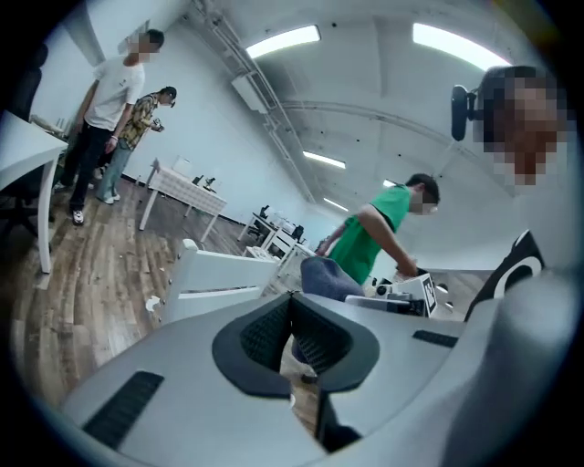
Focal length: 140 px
the cloth seen at (x=328, y=278)–the chair seen at (x=214, y=274) distance: 1 foot.
farther item, the cloth seen at (x=328, y=278) vs the chair seen at (x=214, y=274): The chair.
distance from the point at (x=275, y=156) to the point at (x=318, y=217): 11 feet.
the point at (x=226, y=245) camera distance: 8 feet.
the point at (x=318, y=217) range from camera: 20 feet.
